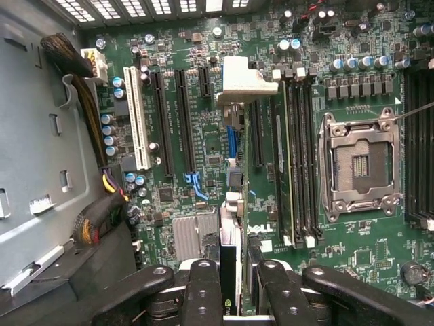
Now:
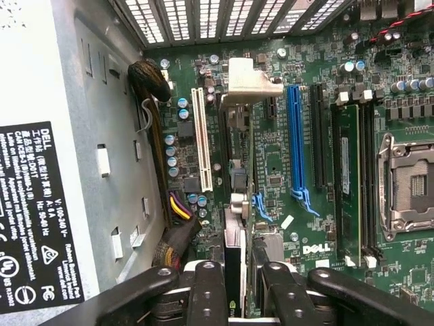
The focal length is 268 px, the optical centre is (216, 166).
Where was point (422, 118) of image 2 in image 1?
[362, 97]
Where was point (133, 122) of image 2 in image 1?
[52, 97]
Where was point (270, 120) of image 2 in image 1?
[208, 99]
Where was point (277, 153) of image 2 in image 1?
[215, 132]
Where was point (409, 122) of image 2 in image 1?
[350, 101]
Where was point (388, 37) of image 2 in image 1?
[323, 15]
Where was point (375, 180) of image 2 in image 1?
[315, 160]
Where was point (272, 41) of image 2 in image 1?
[207, 20]
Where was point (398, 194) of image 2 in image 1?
[339, 174]
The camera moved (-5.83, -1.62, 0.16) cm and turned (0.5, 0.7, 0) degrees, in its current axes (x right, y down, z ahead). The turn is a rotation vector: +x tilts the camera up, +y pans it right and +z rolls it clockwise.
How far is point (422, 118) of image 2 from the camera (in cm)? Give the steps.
Same point in image 1: (362, 97)
Lens distortion: small
Corrected for the turn = (362, 97) rotated by (-0.5, -0.7, 0) degrees = (357, 100)
Shift in x = 357 - 422 = -65 px
Pixels from centre = 357 - 216 = 141 px
Depth = (focal length · move right - pixels from centre · move ahead) / shift = (268 · (-5.83) - 141 · 0.16) / (-65) = (-1562.44 - 22.56) / (-65) = -1585 / (-65) = 24.4 cm
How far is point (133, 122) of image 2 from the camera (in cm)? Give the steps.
Same point in image 1: (52, 97)
Lens distortion: small
Corrected for the turn = (52, 97) rotated by (-0.5, -0.7, 0) degrees = (48, 99)
Shift in x = 48 - 133 = -85 px
Pixels from centre = 48 - 216 = -168 px
Depth = (focal length · move right - pixels from centre · move ahead) / shift = (268 · (-5.83) - (-168) · 0.16) / (-85) = (-1562.44 - (-26.88)) / (-85) = -1535.56 / (-85) = 18.1 cm
